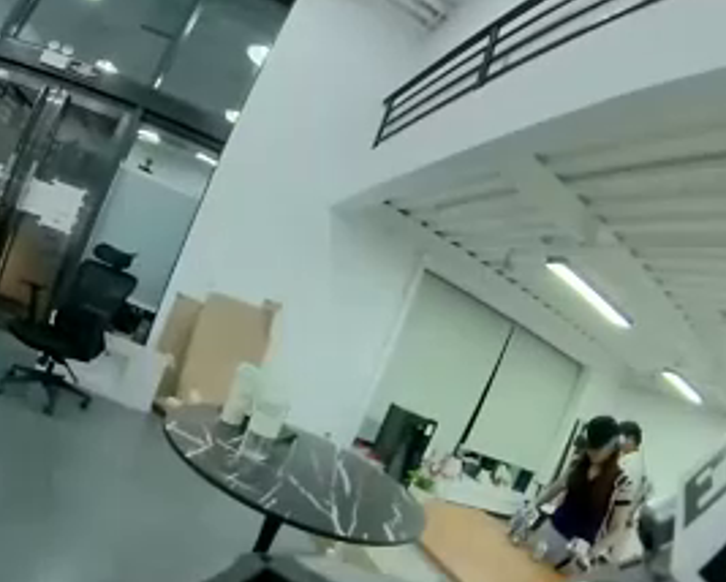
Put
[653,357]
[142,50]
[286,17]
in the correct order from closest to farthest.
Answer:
[142,50] < [286,17] < [653,357]

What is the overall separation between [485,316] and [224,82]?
12.382ft

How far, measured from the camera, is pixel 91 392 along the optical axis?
102.45 inches

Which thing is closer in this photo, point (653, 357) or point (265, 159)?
point (265, 159)

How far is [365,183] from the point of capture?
11.734 feet

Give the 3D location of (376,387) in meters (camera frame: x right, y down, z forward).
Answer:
(0.161, 1.016, 4.303)

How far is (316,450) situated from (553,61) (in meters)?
2.091

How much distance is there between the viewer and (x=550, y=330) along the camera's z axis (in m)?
5.284

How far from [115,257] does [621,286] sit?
4.053 meters

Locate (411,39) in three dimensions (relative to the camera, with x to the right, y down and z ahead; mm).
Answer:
(606, -2733, 4302)

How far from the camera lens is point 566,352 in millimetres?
5470

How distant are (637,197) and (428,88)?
186.2 cm

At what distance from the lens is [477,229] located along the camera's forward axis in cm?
390.9

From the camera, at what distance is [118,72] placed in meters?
3.237

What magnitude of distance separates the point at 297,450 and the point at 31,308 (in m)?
2.272

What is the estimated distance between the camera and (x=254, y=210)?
371.5 centimetres

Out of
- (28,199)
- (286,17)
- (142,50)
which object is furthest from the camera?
(286,17)

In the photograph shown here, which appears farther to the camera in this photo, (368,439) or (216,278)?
(368,439)

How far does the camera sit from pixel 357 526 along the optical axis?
0.792 m

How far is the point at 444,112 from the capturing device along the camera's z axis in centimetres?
279.1

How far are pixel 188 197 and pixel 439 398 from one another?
136.68 inches

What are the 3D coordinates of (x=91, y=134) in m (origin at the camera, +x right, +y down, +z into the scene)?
(-2.426, -1.553, 3.224)

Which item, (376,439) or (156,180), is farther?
(376,439)
